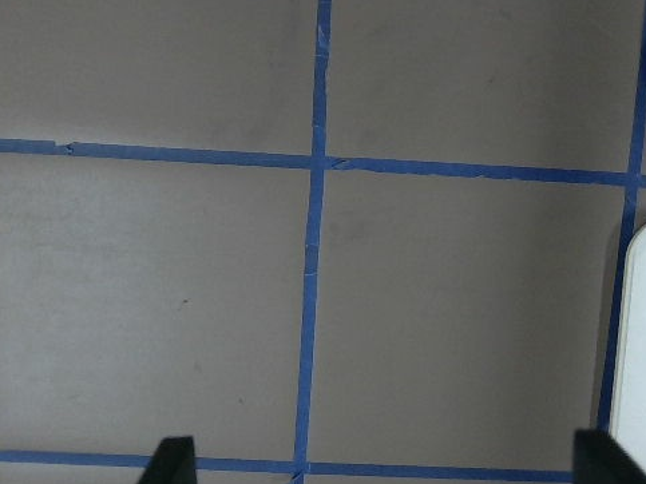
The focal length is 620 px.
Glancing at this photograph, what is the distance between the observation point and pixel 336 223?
468mm

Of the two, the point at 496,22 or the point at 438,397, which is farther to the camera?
the point at 438,397

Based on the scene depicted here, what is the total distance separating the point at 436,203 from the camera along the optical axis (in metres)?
0.467

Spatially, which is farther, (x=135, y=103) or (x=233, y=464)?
(x=233, y=464)

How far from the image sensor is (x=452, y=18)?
44.4cm

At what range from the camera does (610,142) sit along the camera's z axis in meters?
0.461

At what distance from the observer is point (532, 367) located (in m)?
0.488

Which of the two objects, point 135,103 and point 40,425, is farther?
point 40,425

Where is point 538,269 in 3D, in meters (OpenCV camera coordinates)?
(0.165, 0.021, 0.476)

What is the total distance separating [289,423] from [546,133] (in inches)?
11.68

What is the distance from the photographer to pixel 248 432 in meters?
0.493

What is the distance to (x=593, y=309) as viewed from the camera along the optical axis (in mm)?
481

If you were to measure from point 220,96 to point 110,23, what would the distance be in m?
0.092

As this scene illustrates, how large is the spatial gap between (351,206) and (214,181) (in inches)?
4.06

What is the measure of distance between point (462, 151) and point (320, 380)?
0.206 meters

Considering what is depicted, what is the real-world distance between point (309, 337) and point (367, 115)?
6.86 inches

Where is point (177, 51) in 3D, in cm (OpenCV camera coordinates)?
(-10.5, -13.7, 44.6)

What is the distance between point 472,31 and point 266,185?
0.188 m

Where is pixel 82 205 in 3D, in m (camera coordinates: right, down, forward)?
(-0.178, -0.027, 0.462)

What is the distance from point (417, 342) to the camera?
484 millimetres

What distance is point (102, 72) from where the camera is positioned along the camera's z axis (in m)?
0.447
